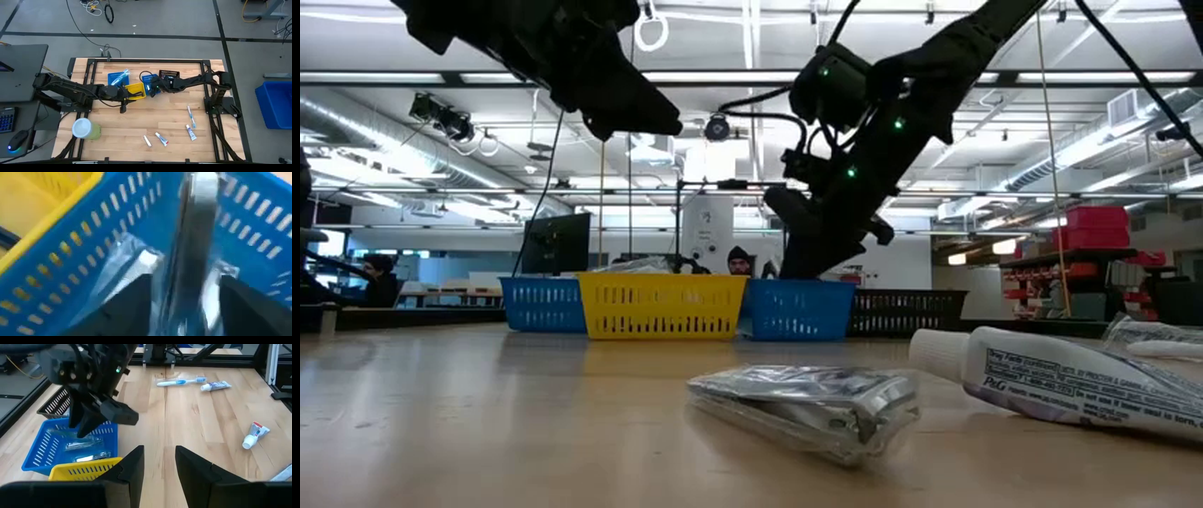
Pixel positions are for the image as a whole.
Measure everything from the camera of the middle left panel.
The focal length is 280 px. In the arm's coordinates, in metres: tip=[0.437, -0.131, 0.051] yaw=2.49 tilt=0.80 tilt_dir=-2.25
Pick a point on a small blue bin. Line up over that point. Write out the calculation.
Small blue bin: at (270, 243)
Where the gripper would land: (191, 283)
Offset right in the image ≈ 0.054 m
Offset up in the image ≈ 0.037 m
Image right, in the arm's axes = (cos(yaw), sin(yaw)) = (cos(2.49), sin(2.49)) = (-0.795, 0.606)
Image up, in the arm's axes = (-sin(yaw), cos(yaw)) = (-0.606, -0.795)
Move = offset right × image right + offset up × image up = 0.054 × (-0.795, 0.606) + 0.037 × (-0.606, -0.795) = (-0.065, 0.003) m
Goal = tip + move = (0.437, -0.131) + (-0.065, 0.003) = (0.372, -0.128) m
Length of the move = √((-0.065)² + 0.003²) = 0.065 m
Lined up before moving (within 0.02 m)? 0.065 ≥ 0.02, so no
